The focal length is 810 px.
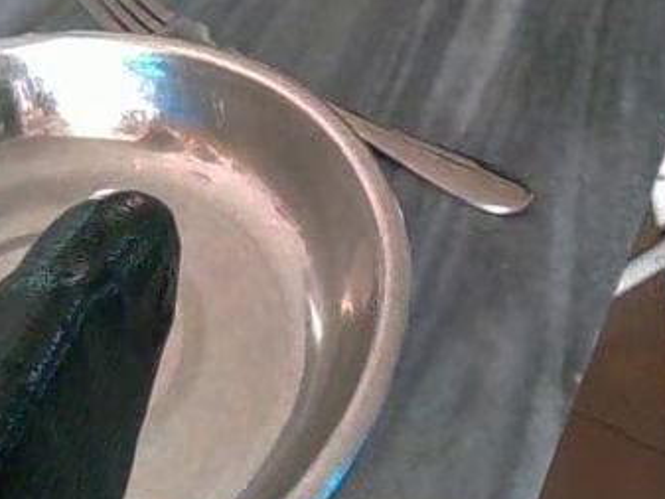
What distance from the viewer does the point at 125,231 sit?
8.9 cm

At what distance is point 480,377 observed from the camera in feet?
0.61

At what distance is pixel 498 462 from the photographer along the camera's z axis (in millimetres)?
173

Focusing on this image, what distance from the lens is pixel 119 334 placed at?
8.4 cm

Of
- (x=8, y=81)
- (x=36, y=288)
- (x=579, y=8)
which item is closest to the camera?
(x=36, y=288)

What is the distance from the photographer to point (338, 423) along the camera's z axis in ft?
0.48

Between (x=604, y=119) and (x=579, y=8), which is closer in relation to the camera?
(x=604, y=119)

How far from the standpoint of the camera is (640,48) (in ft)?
0.88

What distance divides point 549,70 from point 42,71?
0.16 meters

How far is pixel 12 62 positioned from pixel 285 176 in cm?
8.0

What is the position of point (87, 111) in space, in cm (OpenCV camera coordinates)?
(-6.7, -3.8, 22.1)

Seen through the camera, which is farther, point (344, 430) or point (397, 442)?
point (397, 442)

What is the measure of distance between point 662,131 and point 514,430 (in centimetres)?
12.0

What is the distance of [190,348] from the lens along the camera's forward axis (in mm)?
186

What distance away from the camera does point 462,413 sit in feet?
0.59

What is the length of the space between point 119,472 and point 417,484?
9.5cm

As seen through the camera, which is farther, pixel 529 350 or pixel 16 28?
pixel 16 28

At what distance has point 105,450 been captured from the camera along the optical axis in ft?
0.27

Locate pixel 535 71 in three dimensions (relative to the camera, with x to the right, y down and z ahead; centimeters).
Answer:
(6.8, -6.0, 26.0)

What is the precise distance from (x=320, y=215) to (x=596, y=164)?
0.09 m

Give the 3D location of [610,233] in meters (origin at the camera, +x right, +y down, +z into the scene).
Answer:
(0.077, -0.004, 0.215)

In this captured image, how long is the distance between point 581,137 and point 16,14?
19.8cm

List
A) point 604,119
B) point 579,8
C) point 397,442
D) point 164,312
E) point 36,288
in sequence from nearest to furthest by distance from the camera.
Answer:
point 36,288 → point 164,312 → point 397,442 → point 604,119 → point 579,8
